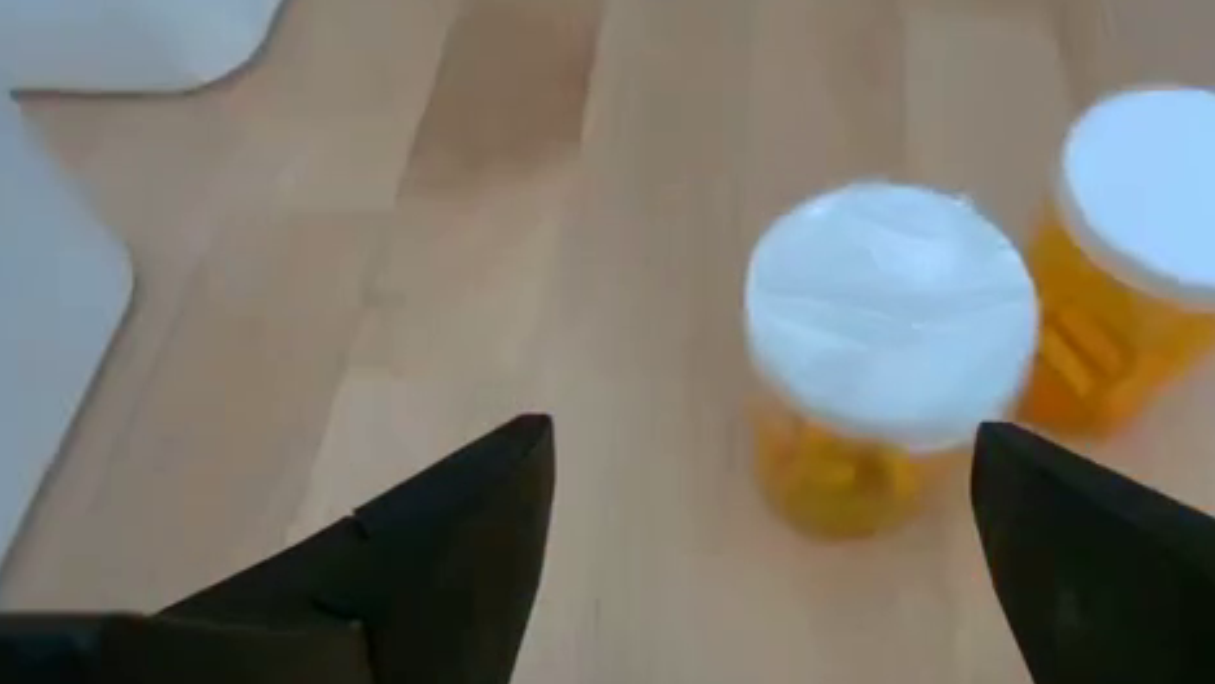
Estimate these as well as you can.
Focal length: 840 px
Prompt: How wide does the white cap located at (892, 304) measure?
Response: 4.3 cm.

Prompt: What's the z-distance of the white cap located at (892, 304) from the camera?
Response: 12.2 cm.

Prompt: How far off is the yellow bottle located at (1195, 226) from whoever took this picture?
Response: 13.4 cm.

